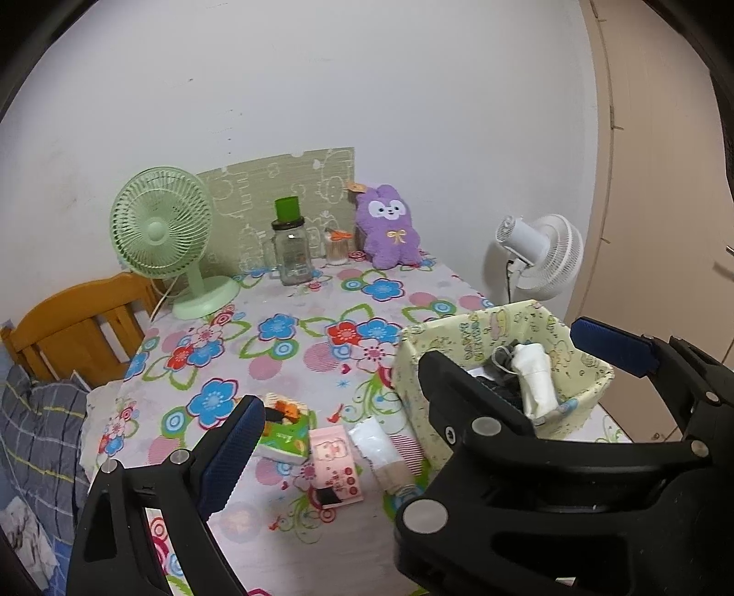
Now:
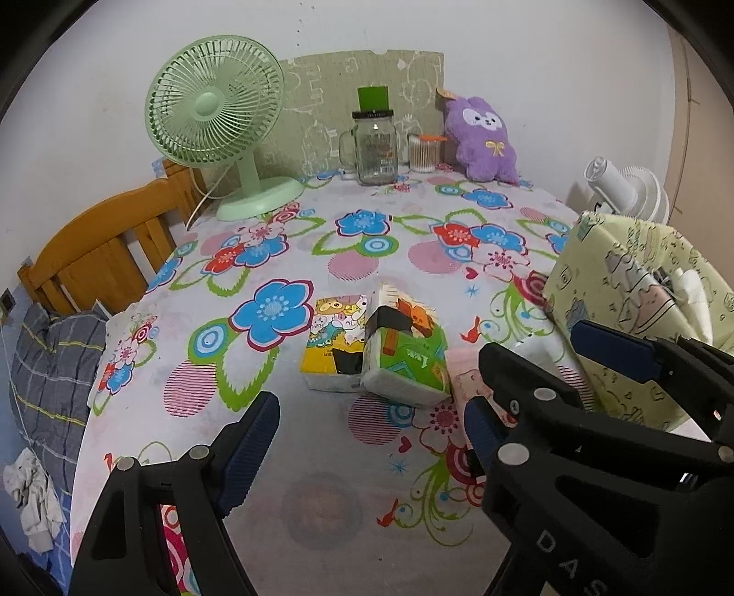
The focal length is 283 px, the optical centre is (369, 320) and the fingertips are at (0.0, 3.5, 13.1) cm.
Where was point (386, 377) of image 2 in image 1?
[264, 448]
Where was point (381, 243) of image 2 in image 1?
[287, 347]
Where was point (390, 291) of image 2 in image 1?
[272, 397]
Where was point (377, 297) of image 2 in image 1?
[264, 401]
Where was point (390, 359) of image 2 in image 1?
[266, 438]
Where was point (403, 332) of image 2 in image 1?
[276, 422]
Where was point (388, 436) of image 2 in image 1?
[276, 480]
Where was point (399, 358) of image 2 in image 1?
[271, 438]
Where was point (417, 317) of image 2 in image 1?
[289, 411]
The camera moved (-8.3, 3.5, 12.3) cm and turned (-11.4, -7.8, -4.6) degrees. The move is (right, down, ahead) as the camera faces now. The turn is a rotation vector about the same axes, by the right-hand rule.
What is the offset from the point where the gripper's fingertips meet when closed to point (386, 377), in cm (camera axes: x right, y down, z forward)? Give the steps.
In image 1: (264, 448)
Lens distortion: too large to triangulate
Depth ≈ 14.4 cm
Right of the camera = (x − centre x) × depth / focal length = (386 − 369) × 14.4 / 283 = 0.9 cm
Down from the camera = (y − centre y) × depth / focal length = (377 − 320) × 14.4 / 283 = 2.9 cm
Offset = (right, down, depth) − fingertips = (0.9, 2.9, 14.4) − (0.0, 3.5, 13.1) = (0.9, -0.6, 1.3) cm
Between the fingers? maybe
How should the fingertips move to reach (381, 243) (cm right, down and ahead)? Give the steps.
In image 1: (287, 347)
Lens distortion: too large to triangulate
Depth ≈ 31.6 cm
Right of the camera ≈ 1.3 cm
Down from the camera ≈ -8.8 cm
Offset = (right, down, depth) − fingertips = (1.3, -8.8, 31.6) − (0.0, 3.5, 13.1) = (1.3, -12.3, 18.5) cm
Between the fingers? no
